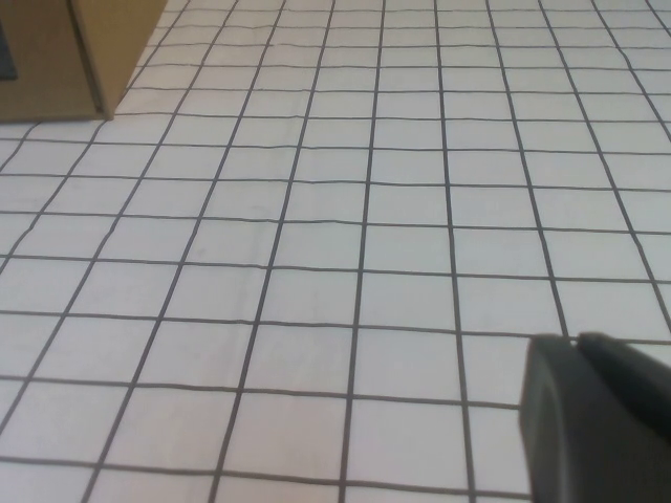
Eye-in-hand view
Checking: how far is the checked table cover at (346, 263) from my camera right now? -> 13.1 inches
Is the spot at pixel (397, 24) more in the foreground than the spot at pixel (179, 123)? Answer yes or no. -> no
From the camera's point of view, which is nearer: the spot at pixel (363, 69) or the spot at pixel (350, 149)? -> the spot at pixel (350, 149)
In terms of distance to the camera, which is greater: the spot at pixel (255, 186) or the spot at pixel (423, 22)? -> the spot at pixel (423, 22)
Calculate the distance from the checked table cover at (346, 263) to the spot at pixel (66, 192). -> 7.2 inches
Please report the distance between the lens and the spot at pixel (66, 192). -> 15.3 inches
